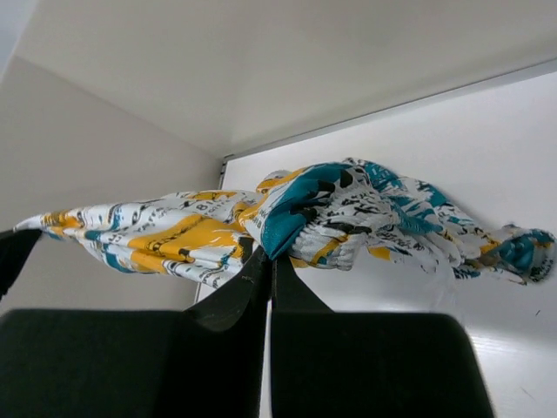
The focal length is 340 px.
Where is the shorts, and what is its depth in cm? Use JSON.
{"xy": [331, 213], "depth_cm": 14.0}
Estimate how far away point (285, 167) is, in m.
0.845
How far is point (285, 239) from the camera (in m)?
0.132
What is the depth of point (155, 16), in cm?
53.7
